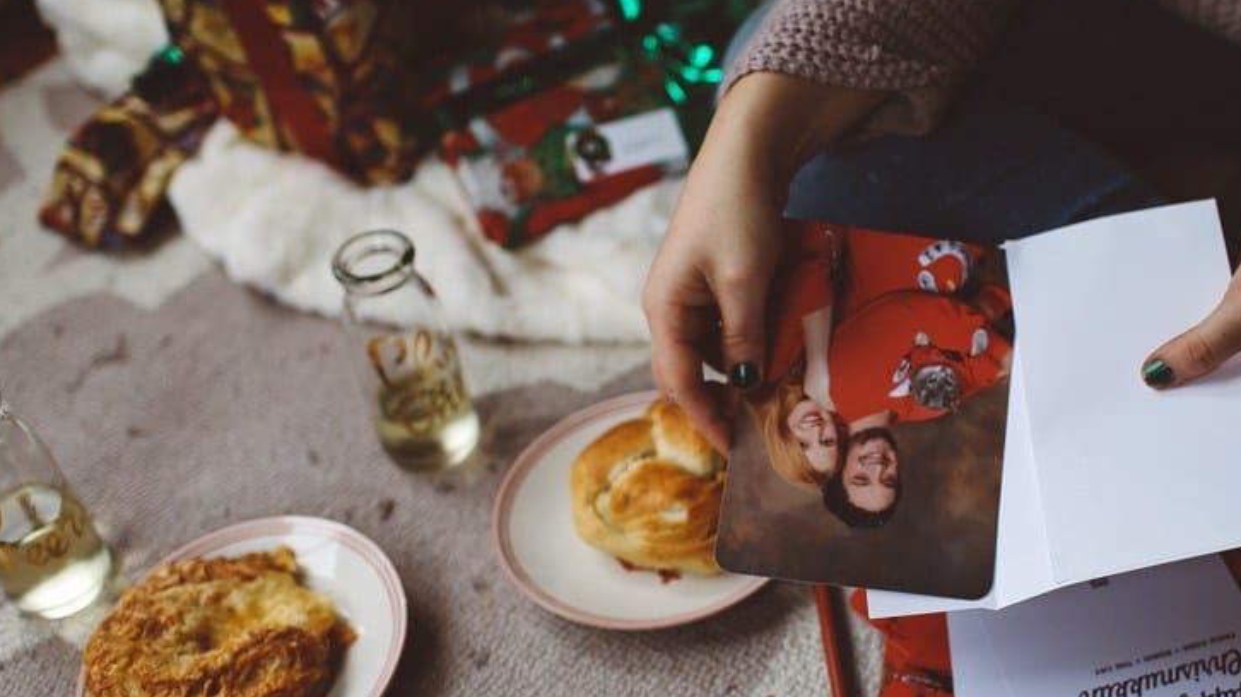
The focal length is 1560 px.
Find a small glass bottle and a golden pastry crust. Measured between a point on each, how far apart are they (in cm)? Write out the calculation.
Small glass bottle: pixel (405, 354), depth ≈ 85.1 cm
Golden pastry crust: pixel (216, 656), depth ≈ 70.1 cm
Gap in the image plane ≈ 14.6 cm
Depth gap = 85.1 - 70.1 = 15.0 cm
Distance = sqrt(gap in the image plane^2 + depth gap^2) = sqrt(14.6^2 + 15.0^2) = 20.9 cm
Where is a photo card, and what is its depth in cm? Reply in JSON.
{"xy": [876, 415], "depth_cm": 67.9}
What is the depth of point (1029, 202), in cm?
79.0
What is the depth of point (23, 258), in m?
1.055
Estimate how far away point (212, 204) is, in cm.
105.2
